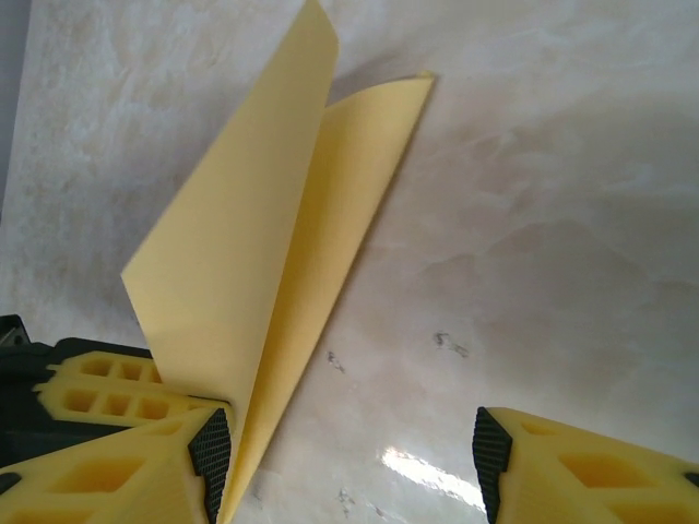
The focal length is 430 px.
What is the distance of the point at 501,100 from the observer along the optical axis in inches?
5.65

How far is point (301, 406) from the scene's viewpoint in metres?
0.19

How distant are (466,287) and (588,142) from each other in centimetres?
5.7

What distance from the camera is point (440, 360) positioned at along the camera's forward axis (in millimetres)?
149

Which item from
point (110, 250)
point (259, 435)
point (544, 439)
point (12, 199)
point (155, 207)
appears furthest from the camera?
point (12, 199)

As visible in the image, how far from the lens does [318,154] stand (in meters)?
0.19

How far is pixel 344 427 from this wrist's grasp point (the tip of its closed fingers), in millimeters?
86

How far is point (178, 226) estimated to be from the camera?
0.13 meters

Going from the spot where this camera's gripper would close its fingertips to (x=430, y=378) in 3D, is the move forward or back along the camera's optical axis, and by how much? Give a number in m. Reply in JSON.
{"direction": "forward", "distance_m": 0.058}

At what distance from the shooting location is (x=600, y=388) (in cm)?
11.8

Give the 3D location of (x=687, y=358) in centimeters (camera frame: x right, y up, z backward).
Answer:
(8.5, -2.3, -10.7)

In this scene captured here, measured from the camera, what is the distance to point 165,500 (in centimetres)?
6.6

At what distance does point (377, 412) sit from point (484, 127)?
0.11 m

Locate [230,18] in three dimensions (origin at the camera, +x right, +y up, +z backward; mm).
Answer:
(-71, 149, -254)

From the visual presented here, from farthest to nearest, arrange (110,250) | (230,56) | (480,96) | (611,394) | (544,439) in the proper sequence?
(110,250), (230,56), (480,96), (611,394), (544,439)

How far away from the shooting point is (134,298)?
139 mm

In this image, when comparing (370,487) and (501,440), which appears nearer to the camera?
(501,440)

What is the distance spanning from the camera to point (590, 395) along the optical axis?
0.12 m

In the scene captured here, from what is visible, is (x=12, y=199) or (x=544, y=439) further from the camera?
(x=12, y=199)

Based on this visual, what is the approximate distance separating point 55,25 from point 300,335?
1.762 feet

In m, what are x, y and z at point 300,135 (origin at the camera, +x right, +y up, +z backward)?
(-0.016, 0.042, -0.137)

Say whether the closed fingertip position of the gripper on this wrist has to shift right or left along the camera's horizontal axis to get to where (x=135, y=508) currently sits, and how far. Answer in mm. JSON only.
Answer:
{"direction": "left", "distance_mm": 30}

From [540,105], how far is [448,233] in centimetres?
5.0

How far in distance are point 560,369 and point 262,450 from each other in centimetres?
13.2

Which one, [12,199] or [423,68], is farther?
[12,199]

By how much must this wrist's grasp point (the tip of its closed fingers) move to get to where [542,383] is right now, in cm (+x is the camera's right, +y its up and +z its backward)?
(5.7, 0.0, -3.5)

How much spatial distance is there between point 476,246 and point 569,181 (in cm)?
3.4
